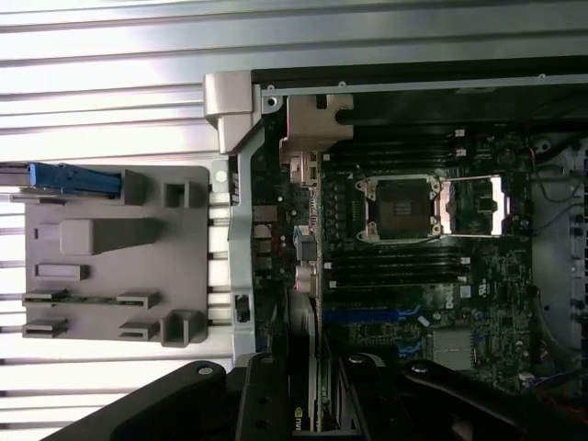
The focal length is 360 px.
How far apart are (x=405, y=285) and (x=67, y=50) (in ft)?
1.583

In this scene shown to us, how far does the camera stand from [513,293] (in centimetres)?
40.0

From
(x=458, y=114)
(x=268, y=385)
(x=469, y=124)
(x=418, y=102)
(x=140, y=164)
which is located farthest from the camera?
(x=140, y=164)

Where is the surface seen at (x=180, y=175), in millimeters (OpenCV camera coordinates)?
(-131, -57, 420)

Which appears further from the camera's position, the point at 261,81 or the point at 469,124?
the point at 469,124

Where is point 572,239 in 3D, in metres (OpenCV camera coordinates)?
(0.316, 0.016, 0.404)

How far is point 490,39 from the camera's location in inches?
15.97

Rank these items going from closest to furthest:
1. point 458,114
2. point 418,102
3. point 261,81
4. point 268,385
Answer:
point 268,385
point 261,81
point 418,102
point 458,114

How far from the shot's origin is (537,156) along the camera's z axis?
1.326 ft

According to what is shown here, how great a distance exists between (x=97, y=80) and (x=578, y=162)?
56.5cm

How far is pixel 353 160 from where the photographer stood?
0.397m

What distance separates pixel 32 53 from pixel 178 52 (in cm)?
18.0

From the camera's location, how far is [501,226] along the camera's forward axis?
13.69 inches

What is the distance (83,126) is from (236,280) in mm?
317

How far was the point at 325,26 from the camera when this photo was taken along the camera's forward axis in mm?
413

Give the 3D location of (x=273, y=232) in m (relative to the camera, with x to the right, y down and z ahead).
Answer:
(-0.021, 0.008, 0.389)

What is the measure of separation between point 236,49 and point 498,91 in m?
0.284

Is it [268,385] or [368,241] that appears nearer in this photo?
[268,385]

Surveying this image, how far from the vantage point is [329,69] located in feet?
0.816

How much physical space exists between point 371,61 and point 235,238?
0.284m

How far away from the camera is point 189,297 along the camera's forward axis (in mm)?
424

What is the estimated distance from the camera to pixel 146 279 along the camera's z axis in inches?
16.71
